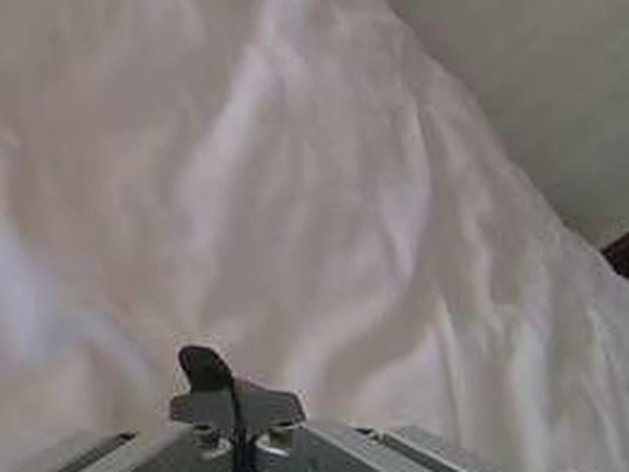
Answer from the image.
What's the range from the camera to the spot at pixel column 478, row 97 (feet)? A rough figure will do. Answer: About 12 feet
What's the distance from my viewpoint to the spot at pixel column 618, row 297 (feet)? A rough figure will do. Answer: About 5 feet
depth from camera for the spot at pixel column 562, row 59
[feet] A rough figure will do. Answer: About 11 feet
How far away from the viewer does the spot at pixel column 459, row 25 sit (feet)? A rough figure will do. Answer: About 11 feet
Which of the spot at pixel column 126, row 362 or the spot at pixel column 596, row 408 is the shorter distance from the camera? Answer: The spot at pixel column 126, row 362
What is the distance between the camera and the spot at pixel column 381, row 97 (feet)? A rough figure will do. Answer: About 3 feet
